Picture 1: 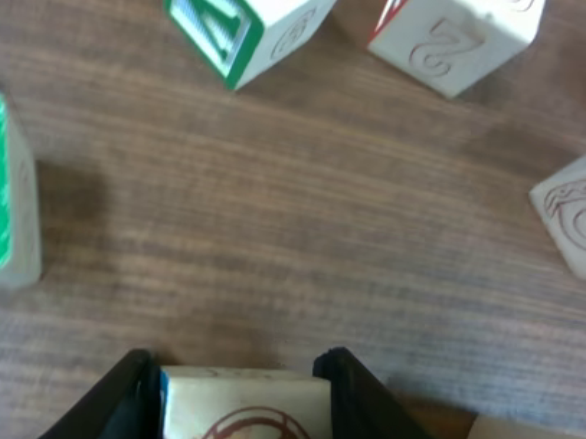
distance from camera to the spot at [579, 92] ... 6.7 in
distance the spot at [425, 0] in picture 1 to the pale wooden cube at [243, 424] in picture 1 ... 4.1 in
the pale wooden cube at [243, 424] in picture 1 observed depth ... 3.0 in
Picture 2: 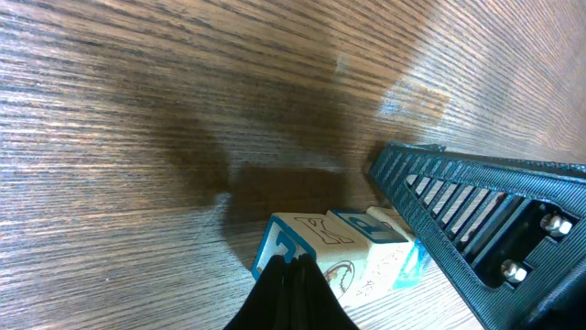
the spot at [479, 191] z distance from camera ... 4.5 in
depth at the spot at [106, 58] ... 2.8 in
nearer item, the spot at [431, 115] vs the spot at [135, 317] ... the spot at [135, 317]
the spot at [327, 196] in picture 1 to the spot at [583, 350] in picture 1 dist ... 3.5 in
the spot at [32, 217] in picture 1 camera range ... 3.5 in
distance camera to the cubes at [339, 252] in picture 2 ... 4.2 in
